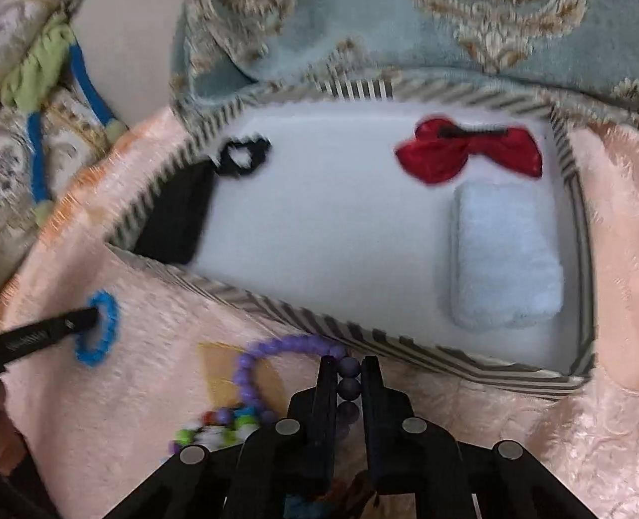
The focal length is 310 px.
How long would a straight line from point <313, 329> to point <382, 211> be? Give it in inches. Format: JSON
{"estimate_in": 3.6}
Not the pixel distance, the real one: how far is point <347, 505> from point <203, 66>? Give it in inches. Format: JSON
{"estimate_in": 19.6}
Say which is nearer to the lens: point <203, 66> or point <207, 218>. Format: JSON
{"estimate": "point <207, 218>"}
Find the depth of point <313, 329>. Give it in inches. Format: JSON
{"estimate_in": 5.5}
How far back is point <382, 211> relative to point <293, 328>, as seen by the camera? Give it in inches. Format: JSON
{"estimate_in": 1.3}
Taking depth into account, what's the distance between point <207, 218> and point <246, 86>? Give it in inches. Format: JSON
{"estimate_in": 10.3}
